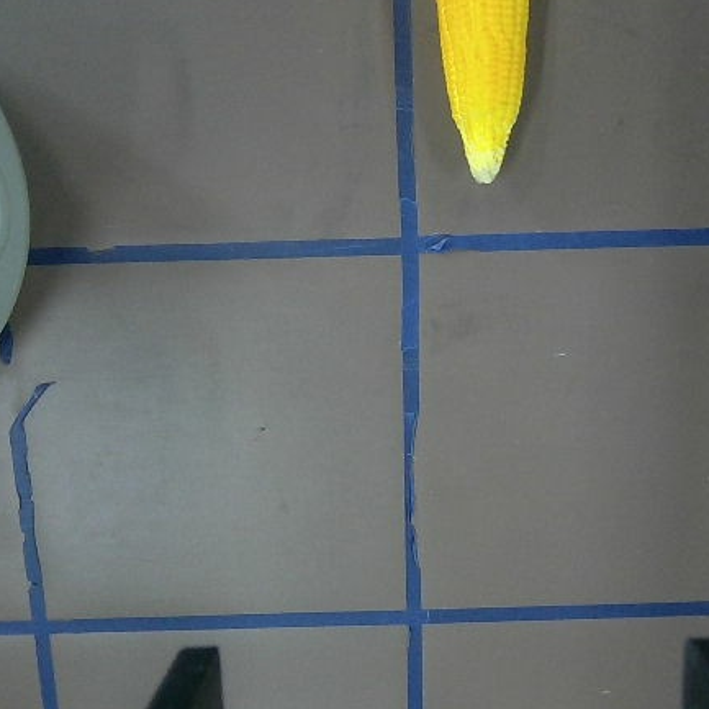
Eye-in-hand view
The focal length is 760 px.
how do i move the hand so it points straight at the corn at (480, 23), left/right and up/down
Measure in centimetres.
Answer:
3.1 centimeters to the right and 21.7 centimeters up.
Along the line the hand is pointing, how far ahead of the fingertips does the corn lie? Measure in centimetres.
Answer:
24.7 centimeters along the approach axis.
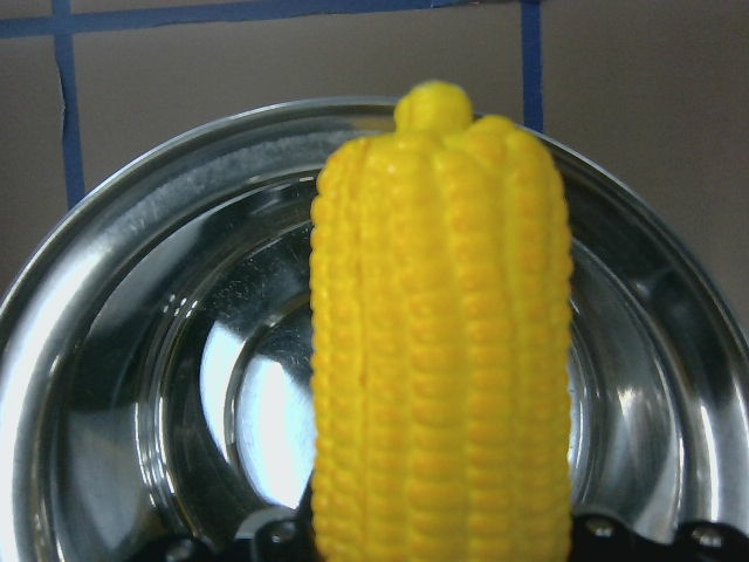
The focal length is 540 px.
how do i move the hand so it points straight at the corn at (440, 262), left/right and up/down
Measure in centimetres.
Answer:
0.1 centimeters to the right and 6.7 centimeters up.
